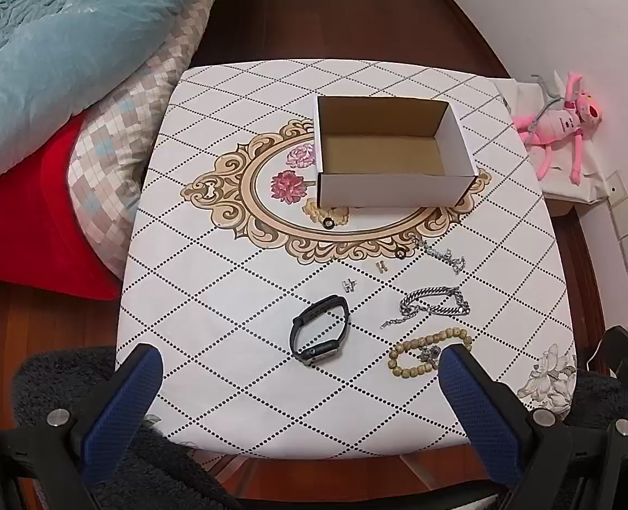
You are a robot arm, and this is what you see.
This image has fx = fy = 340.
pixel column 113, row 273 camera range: 0.478 metres
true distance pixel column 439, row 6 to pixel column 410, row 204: 1.714 metres
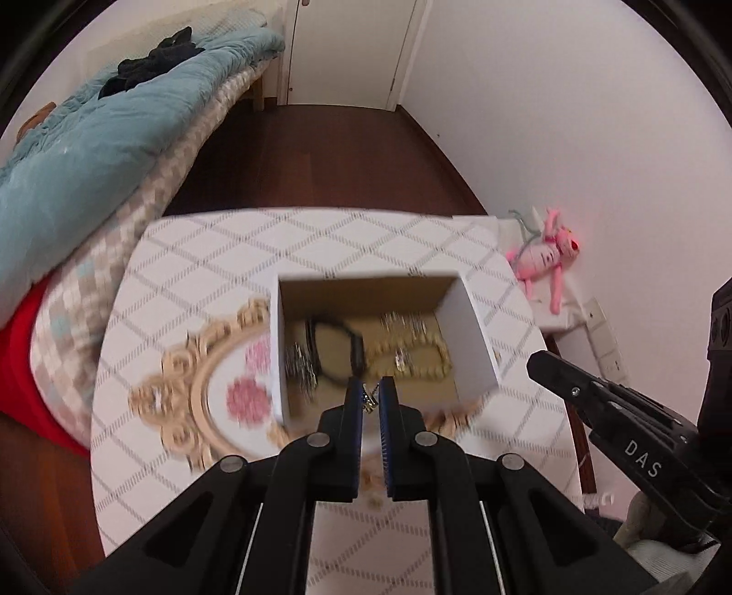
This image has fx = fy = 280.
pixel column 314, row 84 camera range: 1.530 metres
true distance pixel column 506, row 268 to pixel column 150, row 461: 0.511 metres
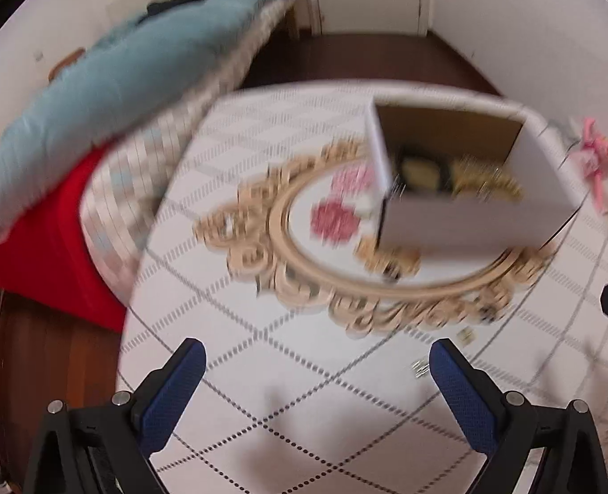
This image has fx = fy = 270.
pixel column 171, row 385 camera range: 0.076 metres
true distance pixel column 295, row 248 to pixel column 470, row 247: 0.151 metres
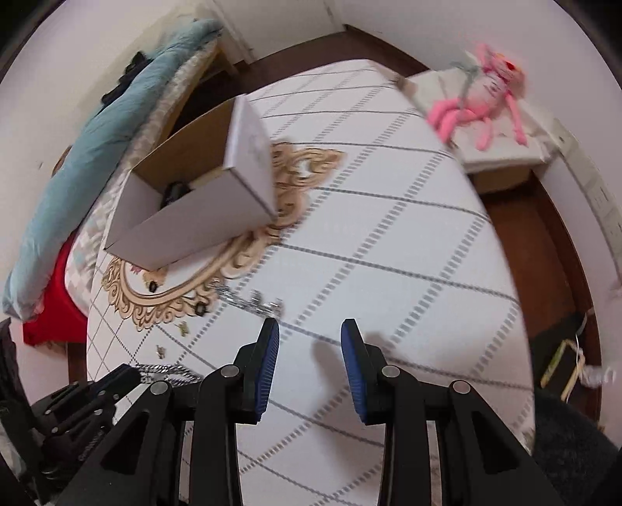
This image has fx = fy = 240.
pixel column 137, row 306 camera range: 0.232 metres
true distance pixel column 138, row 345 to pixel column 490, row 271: 0.339 metres
